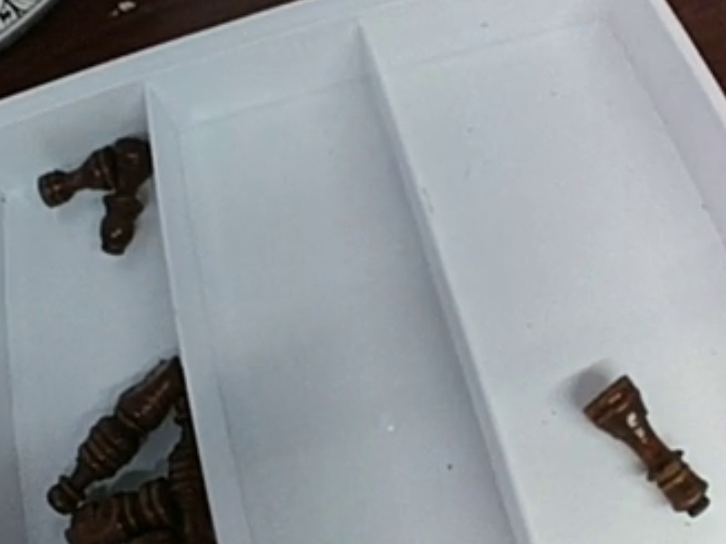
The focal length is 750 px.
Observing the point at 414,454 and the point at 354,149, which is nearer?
the point at 414,454

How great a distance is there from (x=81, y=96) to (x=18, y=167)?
0.044 metres

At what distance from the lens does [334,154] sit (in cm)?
26.9

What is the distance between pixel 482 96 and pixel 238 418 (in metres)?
0.145

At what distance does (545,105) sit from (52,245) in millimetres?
194

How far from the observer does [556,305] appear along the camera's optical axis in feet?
0.783

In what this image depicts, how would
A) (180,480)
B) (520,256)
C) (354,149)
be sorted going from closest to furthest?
(180,480), (520,256), (354,149)

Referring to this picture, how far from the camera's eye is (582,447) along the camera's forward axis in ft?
0.724

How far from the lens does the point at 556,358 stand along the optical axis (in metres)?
0.232

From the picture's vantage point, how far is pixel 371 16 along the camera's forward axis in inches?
9.98

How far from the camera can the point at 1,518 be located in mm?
214

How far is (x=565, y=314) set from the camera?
237 mm

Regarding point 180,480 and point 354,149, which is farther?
point 354,149

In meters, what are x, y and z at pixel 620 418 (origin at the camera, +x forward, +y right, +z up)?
(0.211, 0.076, -0.044)

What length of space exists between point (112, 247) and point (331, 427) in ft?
0.331

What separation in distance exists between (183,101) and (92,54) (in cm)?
7.7

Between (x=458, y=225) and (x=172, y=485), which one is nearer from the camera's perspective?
(x=172, y=485)

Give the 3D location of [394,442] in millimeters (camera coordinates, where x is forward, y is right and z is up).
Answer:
(228, 10, -53)

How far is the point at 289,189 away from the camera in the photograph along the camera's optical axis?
0.870 feet

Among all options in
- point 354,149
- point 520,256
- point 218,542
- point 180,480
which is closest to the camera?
point 218,542

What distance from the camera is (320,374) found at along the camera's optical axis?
239 millimetres

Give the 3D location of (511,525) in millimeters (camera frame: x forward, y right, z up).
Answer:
(214, 44, -76)

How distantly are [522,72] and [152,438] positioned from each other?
0.618 ft
